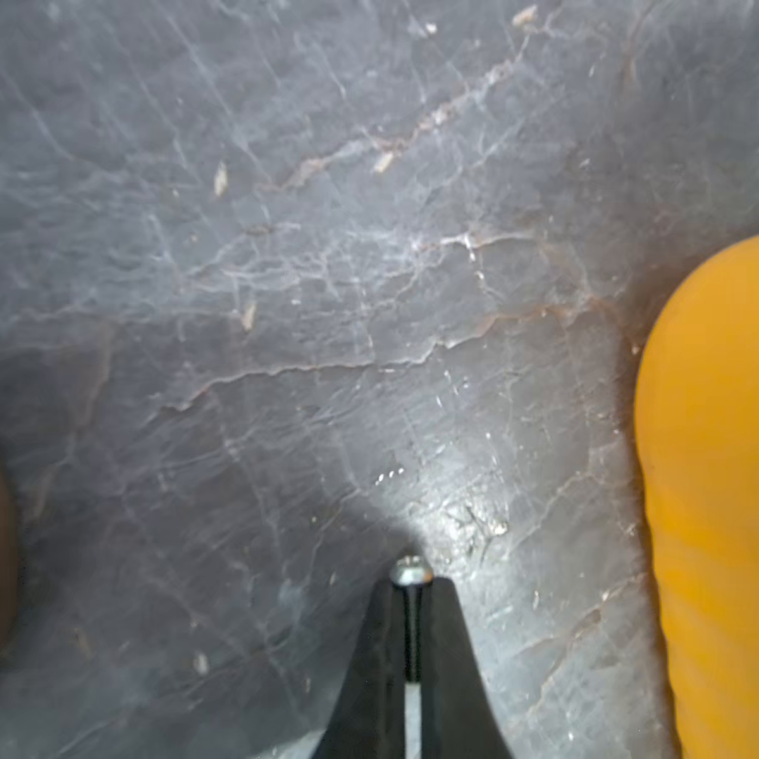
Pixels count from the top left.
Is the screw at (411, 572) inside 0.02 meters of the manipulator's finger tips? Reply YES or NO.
YES
